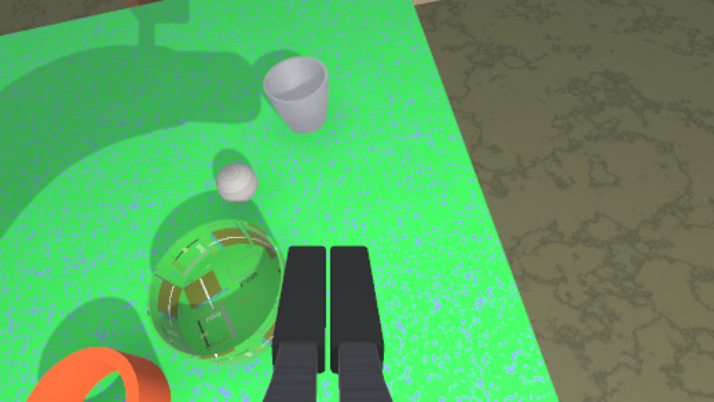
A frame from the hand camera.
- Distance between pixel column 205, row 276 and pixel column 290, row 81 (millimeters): 236 mm
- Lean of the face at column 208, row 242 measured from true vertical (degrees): 3°
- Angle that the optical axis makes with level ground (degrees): 60°
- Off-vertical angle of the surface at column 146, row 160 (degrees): 90°
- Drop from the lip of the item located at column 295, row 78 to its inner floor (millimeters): 60 mm
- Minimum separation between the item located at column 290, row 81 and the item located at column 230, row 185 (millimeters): 69 mm
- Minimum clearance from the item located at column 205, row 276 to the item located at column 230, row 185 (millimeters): 38 mm
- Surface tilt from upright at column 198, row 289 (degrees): 90°
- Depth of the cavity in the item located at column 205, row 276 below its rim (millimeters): 44 mm
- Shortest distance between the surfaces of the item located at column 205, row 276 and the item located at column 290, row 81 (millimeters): 132 mm
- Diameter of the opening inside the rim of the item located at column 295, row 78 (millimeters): 64 mm
